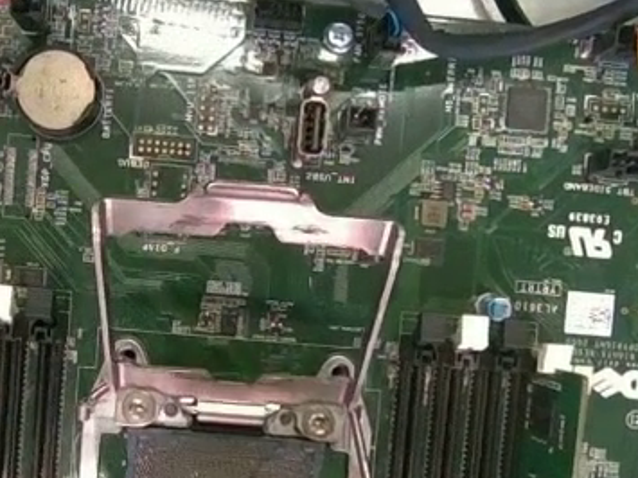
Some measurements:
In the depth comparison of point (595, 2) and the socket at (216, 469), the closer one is the socket at (216, 469).
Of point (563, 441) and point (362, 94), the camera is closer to point (563, 441).
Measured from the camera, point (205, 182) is 7.4in away.
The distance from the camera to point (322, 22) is 7.7in.
